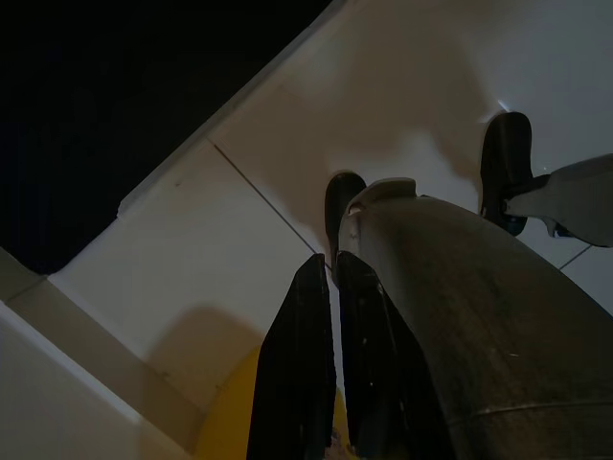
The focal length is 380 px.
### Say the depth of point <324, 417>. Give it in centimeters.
7.1 cm

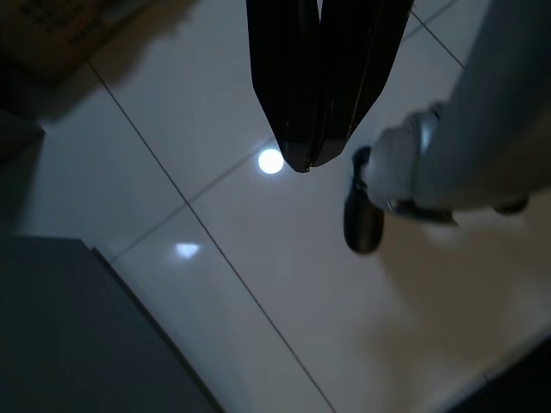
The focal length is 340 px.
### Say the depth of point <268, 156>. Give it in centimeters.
66.1 cm

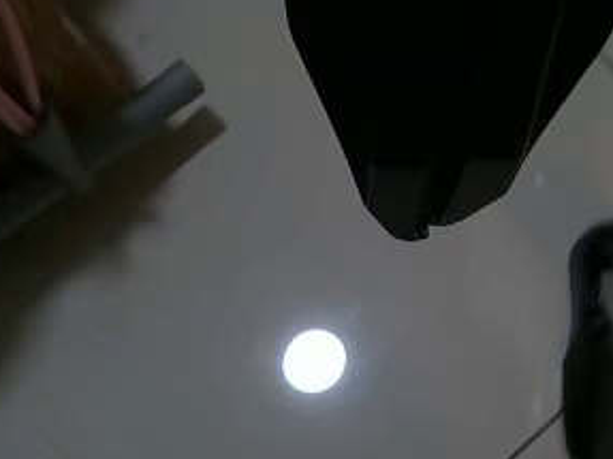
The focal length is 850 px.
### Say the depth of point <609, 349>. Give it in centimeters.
55.8 cm

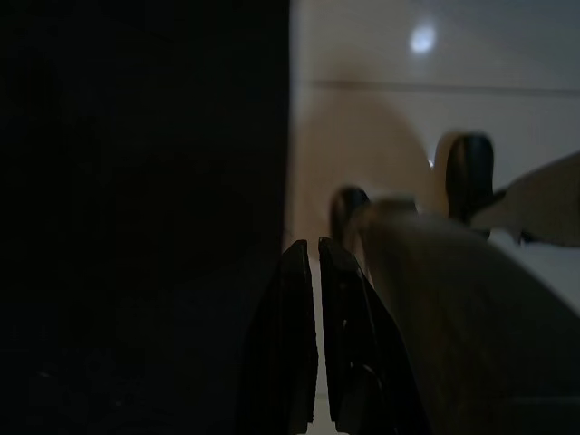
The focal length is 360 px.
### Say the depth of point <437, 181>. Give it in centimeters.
61.7 cm

